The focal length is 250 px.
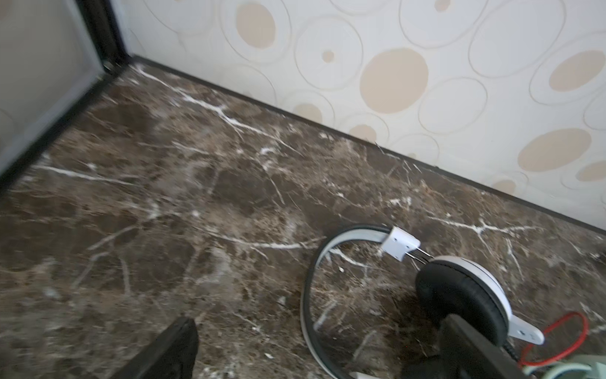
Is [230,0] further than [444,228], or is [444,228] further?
[444,228]

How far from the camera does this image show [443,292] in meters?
0.264

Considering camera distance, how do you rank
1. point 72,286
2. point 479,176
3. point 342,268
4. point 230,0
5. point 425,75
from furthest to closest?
point 479,176 > point 425,75 > point 230,0 > point 342,268 > point 72,286

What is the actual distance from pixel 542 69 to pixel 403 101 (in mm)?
189

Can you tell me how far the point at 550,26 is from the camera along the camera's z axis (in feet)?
0.970

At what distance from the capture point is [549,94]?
35.7 centimetres

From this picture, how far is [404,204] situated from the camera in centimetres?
39.6

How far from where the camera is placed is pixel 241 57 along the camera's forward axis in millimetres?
399

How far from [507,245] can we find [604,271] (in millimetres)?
245

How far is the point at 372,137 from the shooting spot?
0.472 metres

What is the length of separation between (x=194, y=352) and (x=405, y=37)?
395 millimetres

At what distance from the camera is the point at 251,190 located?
335 mm

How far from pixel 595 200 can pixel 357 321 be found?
62.1cm

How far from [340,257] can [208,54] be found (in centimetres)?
35.6

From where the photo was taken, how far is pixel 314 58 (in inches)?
15.00

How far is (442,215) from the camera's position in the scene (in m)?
0.407

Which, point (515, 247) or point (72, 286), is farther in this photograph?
point (515, 247)

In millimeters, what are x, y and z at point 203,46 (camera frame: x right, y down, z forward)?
(-154, -207, 395)

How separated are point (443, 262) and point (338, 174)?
0.187 metres

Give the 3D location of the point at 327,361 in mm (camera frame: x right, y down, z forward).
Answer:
(24, 148, 228)

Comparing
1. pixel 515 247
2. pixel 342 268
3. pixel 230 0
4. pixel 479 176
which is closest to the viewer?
pixel 342 268

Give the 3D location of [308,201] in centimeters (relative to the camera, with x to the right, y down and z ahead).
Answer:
(0.8, 1.6, 35.0)

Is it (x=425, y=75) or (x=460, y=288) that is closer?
(x=460, y=288)
